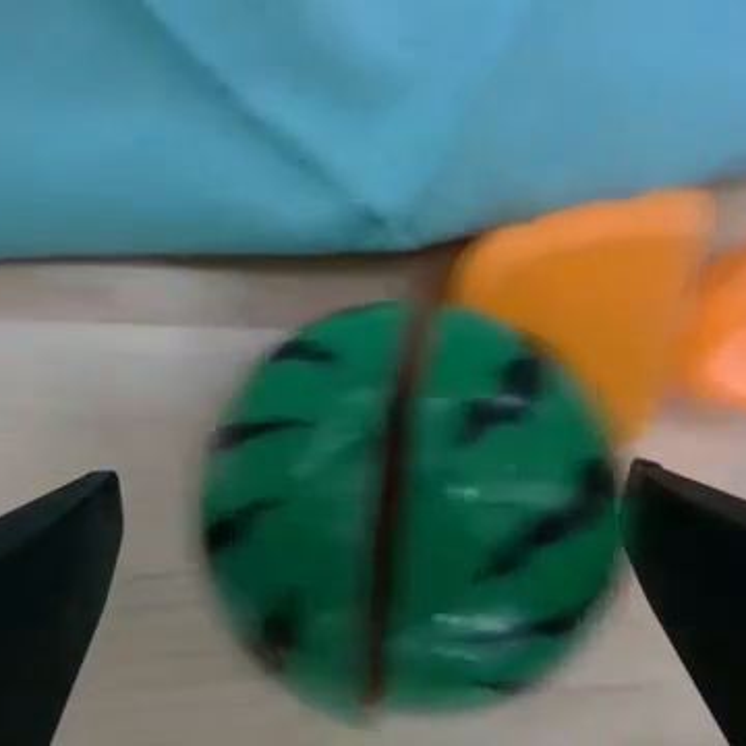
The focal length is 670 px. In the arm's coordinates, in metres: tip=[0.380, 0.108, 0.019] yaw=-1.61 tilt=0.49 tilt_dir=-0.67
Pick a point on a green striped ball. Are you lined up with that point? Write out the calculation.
Green striped ball: at (403, 508)
Where the gripper would land: (367, 496)
Error right in the image ≈ -0.005 m, after correcting for the viewing angle (in raw pixels, the point is right of the landing spot)
Error up in the image ≈ 0.002 m
Image right, in the arm's axes = (cos(yaw), sin(yaw)) = (cos(-1.61), sin(-1.61)) = (-0.039, -0.999)
Image up, in the arm's axes = (-sin(yaw), cos(yaw)) = (0.999, -0.039)
Move = error right × image right + error up × image up = -0.005 × (-0.039, -0.999) + 0.002 × (0.999, -0.039) = (0.002, 0.005) m
Goal = tip + move = (0.380, 0.108) + (0.002, 0.005) = (0.382, 0.113) m
Length of the move = √(0.002² + 0.005²) = 0.005 m
Lined up (within 0.02 m)? 0.005 < 0.02, so yes
